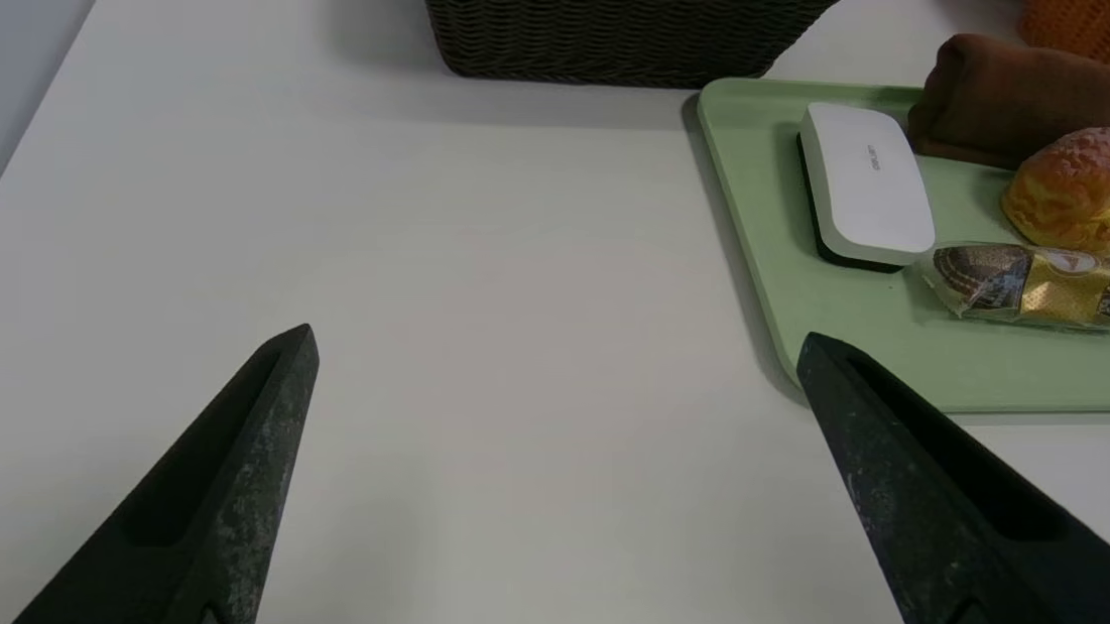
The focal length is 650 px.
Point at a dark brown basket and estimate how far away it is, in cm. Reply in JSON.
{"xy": [673, 43], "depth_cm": 42.6}
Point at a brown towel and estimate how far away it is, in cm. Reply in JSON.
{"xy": [1010, 94], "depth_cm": 39.8}
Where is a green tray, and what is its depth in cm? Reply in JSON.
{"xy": [983, 366], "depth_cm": 33.7}
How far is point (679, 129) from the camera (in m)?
0.429
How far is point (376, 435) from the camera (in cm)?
29.2
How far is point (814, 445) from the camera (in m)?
0.307
